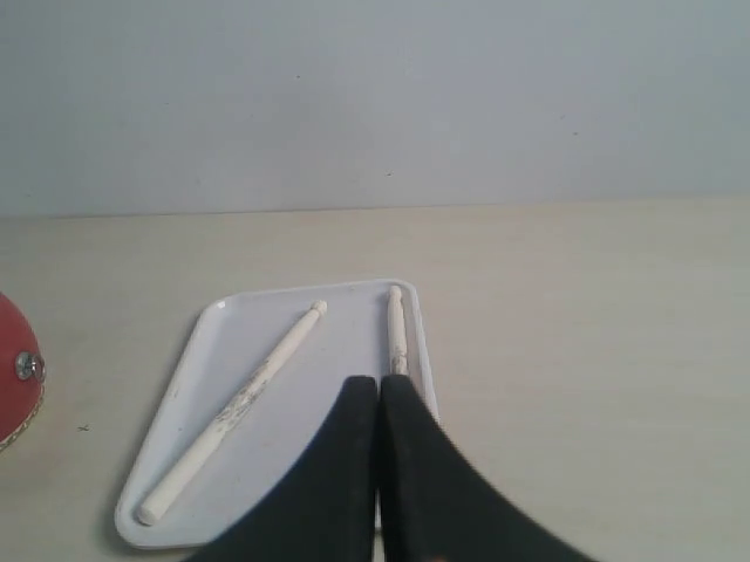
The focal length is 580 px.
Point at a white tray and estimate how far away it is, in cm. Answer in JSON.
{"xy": [236, 333], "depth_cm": 50.2}
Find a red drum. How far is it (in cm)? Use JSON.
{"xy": [21, 363], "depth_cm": 40.6}
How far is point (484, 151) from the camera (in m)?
0.65
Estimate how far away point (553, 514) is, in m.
0.32
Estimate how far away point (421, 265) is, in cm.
57.8
